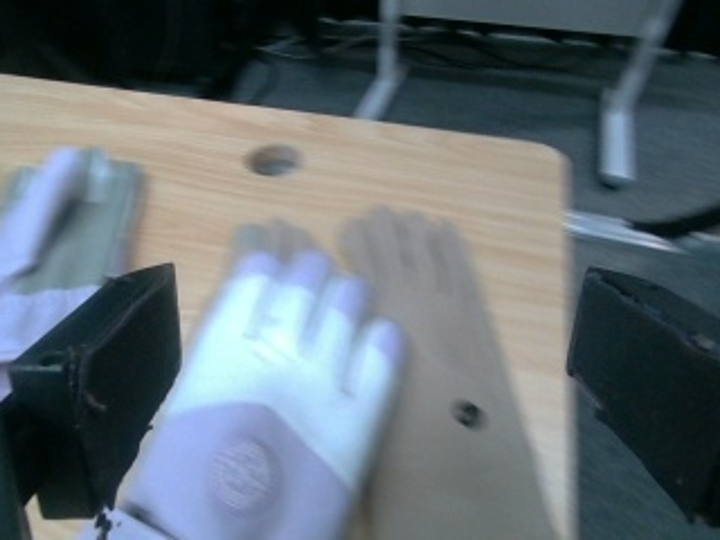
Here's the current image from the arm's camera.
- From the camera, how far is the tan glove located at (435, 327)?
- 11.7in
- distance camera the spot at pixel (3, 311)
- 11.1in
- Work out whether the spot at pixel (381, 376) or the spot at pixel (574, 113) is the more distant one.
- the spot at pixel (574, 113)
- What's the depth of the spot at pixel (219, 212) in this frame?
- 15.4in
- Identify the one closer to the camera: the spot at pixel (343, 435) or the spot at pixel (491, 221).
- the spot at pixel (343, 435)
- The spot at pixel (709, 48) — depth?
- 76.1in
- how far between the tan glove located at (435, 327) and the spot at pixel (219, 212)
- 8.0in
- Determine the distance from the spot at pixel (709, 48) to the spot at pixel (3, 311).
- 95.1in
